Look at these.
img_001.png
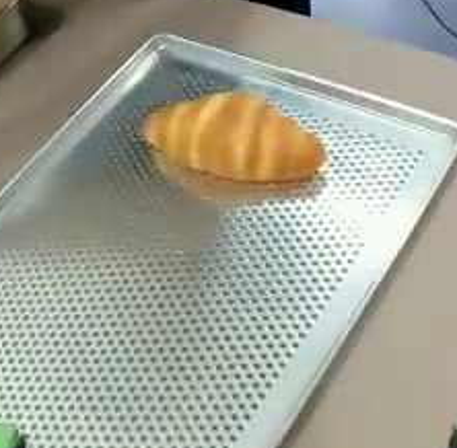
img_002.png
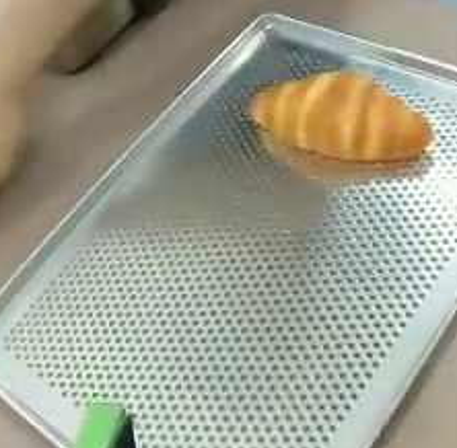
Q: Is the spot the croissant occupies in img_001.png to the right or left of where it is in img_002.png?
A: left
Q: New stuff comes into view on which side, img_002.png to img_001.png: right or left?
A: right
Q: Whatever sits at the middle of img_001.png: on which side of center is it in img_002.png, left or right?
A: right
